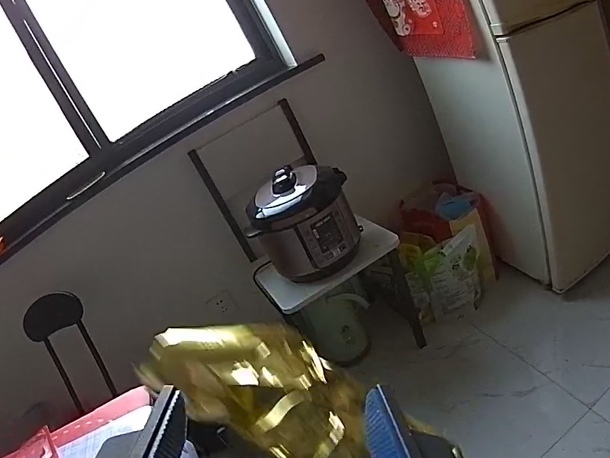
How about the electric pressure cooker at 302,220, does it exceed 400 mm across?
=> Nope
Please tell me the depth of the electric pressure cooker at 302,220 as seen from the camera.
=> 45.9 in
